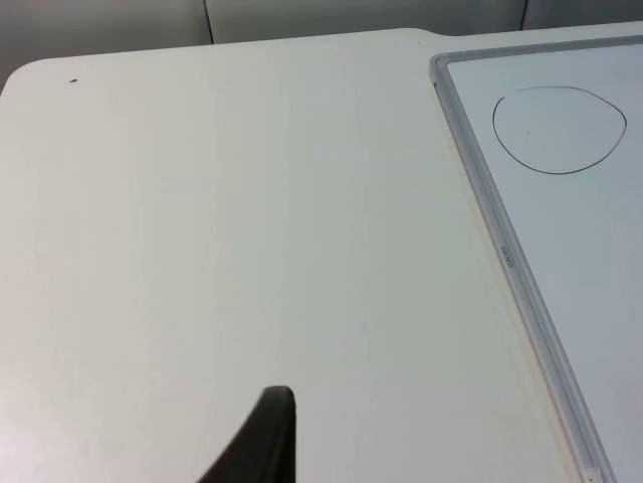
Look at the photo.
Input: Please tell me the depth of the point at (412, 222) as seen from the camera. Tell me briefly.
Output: Looking through the camera, the point at (412, 222) is about 53.0 centimeters away.
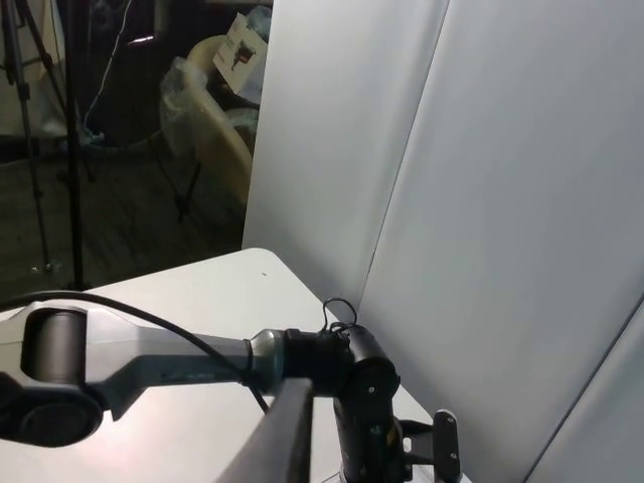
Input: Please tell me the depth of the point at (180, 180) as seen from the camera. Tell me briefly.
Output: Looking through the camera, the point at (180, 180) is about 283.6 centimeters away.
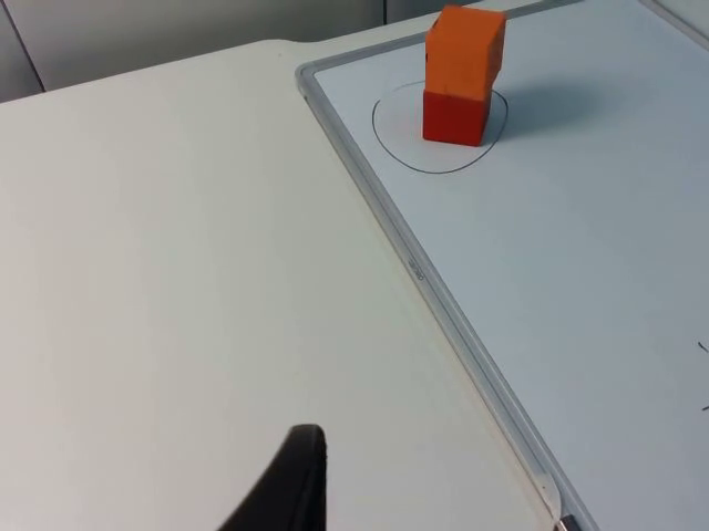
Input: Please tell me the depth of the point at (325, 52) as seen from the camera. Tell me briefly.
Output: Looking through the camera, the point at (325, 52) is about 71.5 centimeters away.
